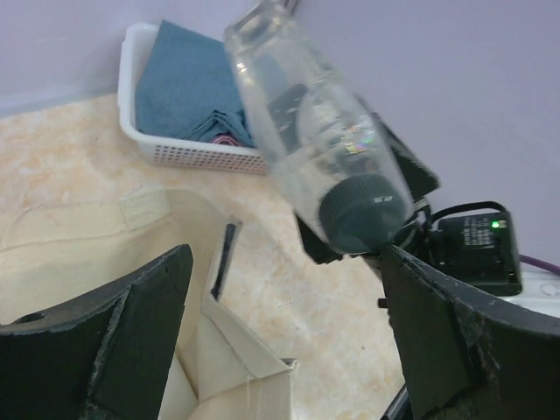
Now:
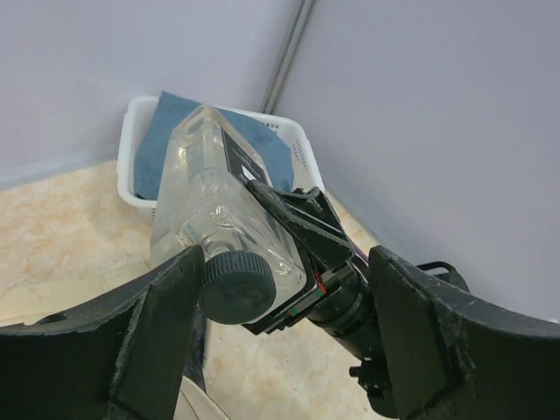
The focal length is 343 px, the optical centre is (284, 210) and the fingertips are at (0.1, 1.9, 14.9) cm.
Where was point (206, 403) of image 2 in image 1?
[240, 329]
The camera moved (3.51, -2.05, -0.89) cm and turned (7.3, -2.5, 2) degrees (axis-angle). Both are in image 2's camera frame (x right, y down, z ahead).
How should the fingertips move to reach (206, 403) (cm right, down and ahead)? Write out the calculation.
Same point in image 1: (240, 329)
Lens distortion: small
Corrected for the turn = (240, 329) rotated by (-7.3, 2.5, -2) degrees = (258, 381)
Disparity in x = 258 - 206 = 52 px
Pixels from centre = 258 - 284 = -26 px
Depth = (focal length * move right - pixels from centre * move ahead) / disparity = (343 * 3.51 - (-26) * (-0.89)) / 52 = (1203.93 - 23.14) / 52 = 1180.79 / 52 = 22.7 cm
Right of the camera = (x - centre x) * depth / focal length = (206 - 284) * 22.7 / 343 = -5.2 cm
Down from the camera = (y - centre y) * depth / focal length = (403 - 210) * 22.7 / 343 = 12.8 cm
From the fingertips = (right, down, depth) - fingertips = (-5.2, 12.8, 22.7) - (0.1, 1.9, 14.9) = (-5.3, 10.9, 7.8) cm
Between the fingers? no
